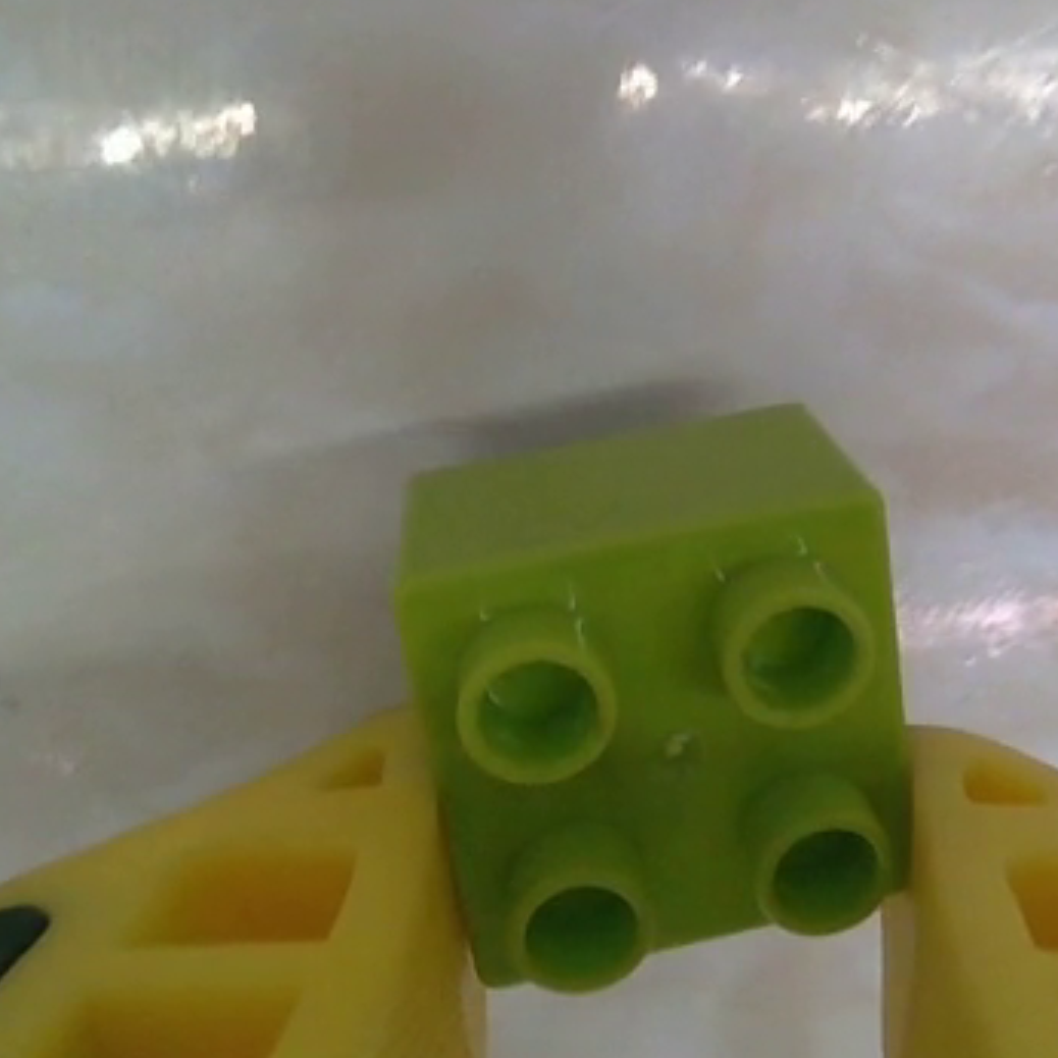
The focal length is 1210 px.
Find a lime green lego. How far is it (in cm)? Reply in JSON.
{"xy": [649, 634], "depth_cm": 7.7}
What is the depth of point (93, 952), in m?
0.060
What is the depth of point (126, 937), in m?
0.062
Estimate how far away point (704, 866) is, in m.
0.081
